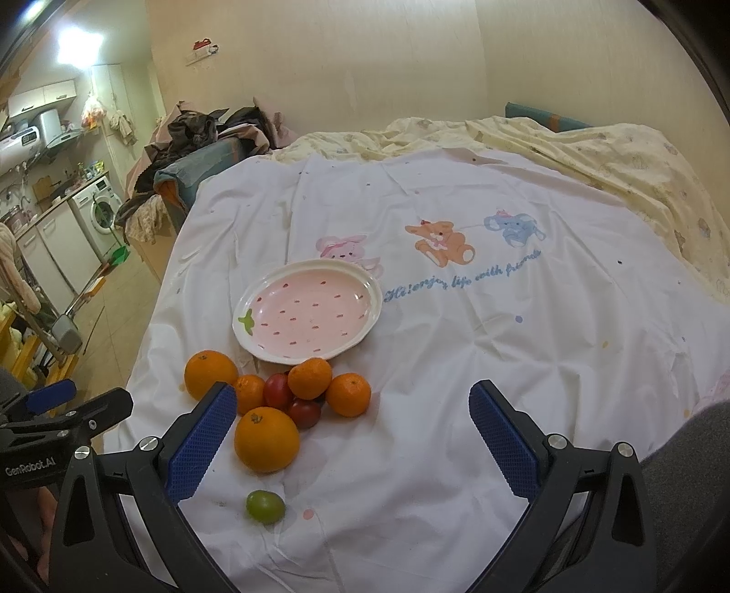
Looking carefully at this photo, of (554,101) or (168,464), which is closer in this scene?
(168,464)

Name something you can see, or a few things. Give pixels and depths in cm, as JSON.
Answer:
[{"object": "group", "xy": [210, 373], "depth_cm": 26.4}, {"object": "white sheet", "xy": [479, 365], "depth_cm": 28.0}, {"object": "plate", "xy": [312, 315], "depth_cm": 37.9}]

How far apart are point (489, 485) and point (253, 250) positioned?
19.93 inches

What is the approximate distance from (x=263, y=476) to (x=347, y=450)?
0.083 m

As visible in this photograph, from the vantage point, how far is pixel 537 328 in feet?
0.957

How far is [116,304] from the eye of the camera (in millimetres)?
1384

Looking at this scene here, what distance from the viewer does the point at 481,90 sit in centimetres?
128.1

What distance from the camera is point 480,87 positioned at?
126.8 cm

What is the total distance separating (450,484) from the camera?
0.187m

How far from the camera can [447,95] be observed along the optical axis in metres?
1.325

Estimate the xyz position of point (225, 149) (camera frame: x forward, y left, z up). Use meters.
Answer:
(0.751, 0.422, 0.505)

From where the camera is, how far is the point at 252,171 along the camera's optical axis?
0.728 m

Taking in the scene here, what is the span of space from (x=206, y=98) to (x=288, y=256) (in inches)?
61.39

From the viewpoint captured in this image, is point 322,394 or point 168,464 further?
point 322,394

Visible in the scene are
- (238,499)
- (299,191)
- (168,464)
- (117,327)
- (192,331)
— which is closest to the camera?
(168,464)

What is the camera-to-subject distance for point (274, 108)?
1.253 meters

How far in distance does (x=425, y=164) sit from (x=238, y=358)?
0.717 m

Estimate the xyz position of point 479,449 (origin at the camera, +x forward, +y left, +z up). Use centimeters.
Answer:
(20.7, -11.0, -12.8)
